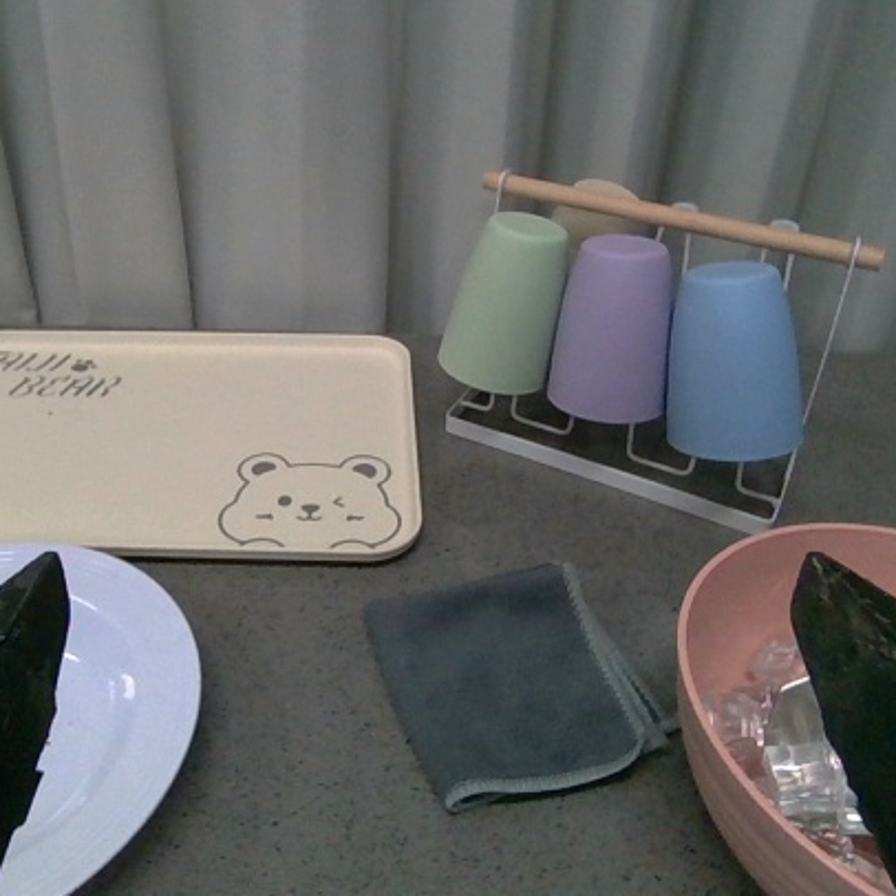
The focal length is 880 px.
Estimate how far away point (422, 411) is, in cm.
69.3
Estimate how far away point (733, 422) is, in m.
0.529
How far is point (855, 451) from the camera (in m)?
0.650
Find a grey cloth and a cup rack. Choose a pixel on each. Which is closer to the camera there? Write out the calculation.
Grey cloth: at (506, 674), depth ≈ 45.4 cm
Cup rack: at (685, 221), depth ≈ 56.1 cm
Compare the depths: 45.4 < 56.1
Closer to the camera: grey cloth
